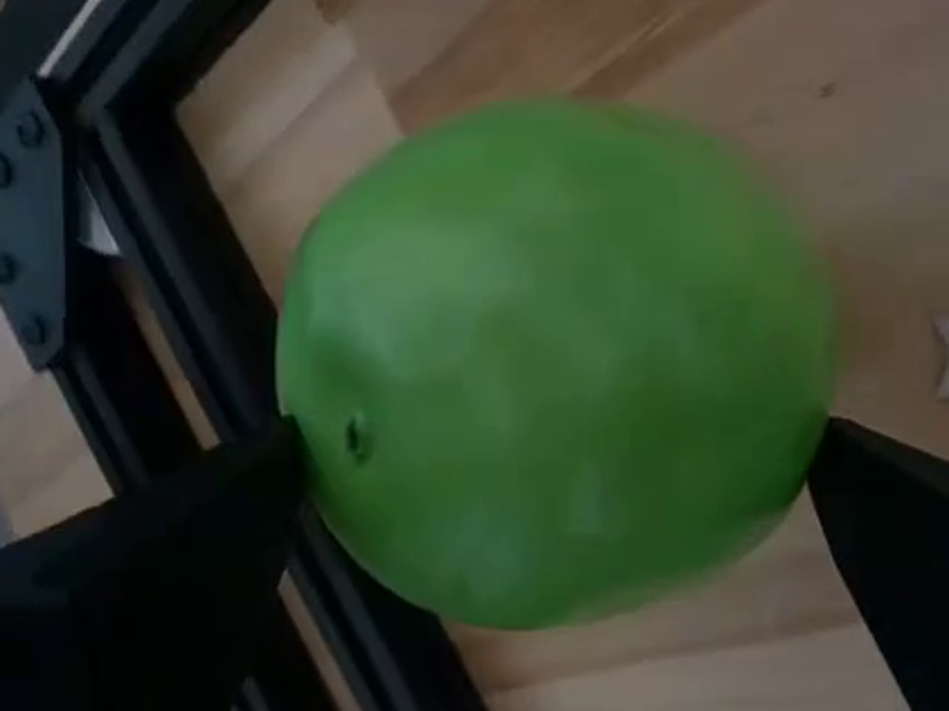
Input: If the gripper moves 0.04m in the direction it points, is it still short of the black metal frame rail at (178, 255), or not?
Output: yep
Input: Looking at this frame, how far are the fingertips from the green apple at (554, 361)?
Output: roughly 29mm
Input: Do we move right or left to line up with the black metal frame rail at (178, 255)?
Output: left
